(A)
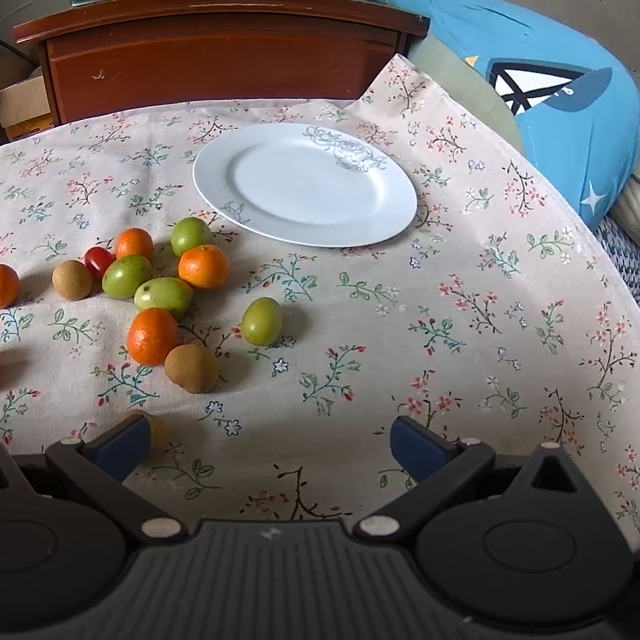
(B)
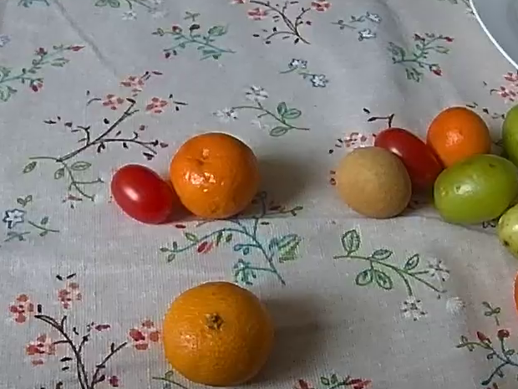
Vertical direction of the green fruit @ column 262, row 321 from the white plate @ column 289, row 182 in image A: down
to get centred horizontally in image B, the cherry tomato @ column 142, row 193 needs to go right.
